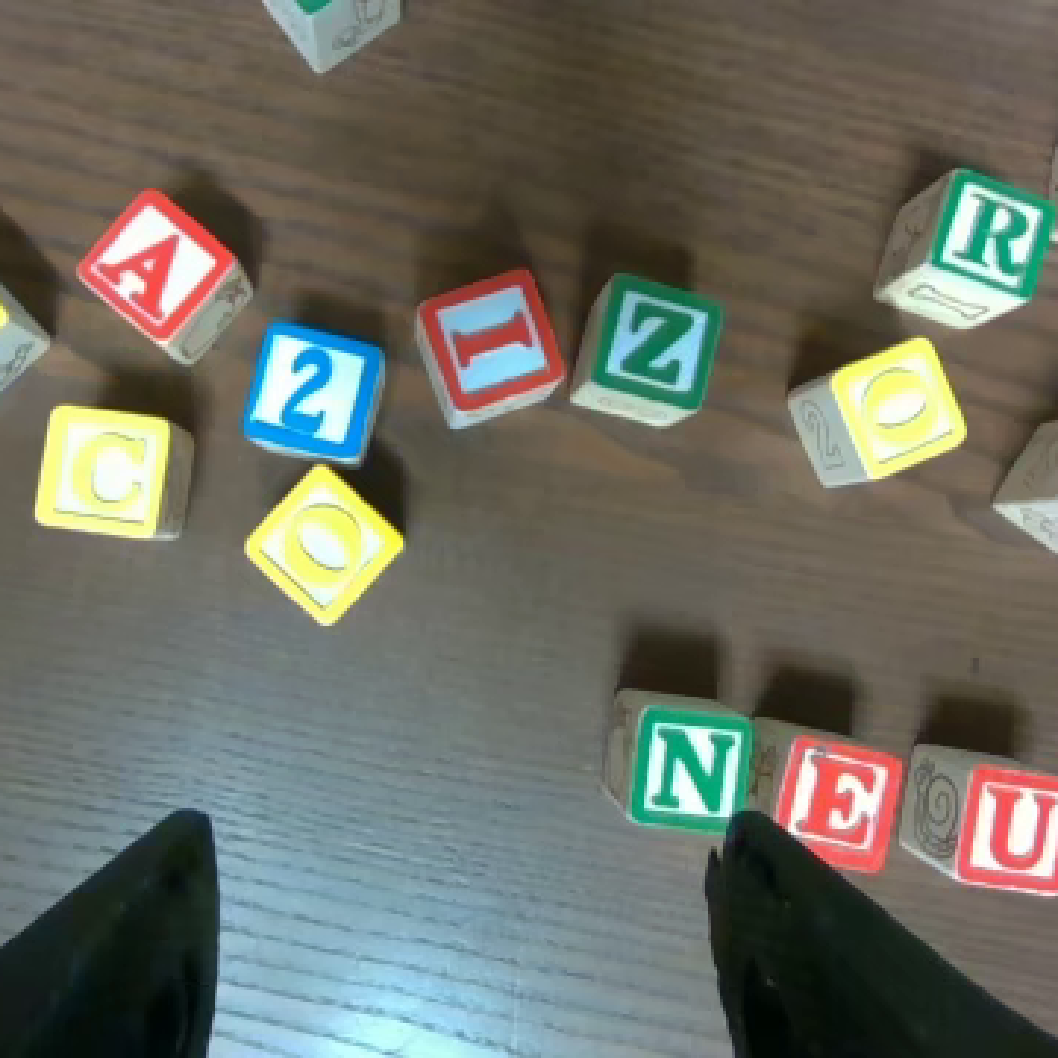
Along the camera's viewing axis, the wooden cube located at (x=968, y=245) is 9.8 inches out.
Seen from the camera, the wooden block located at (x=160, y=265) lies at a depth of 9.3 inches.
To grasp the wooden cube located at (x=968, y=245), the gripper must open about 1.5 inches.
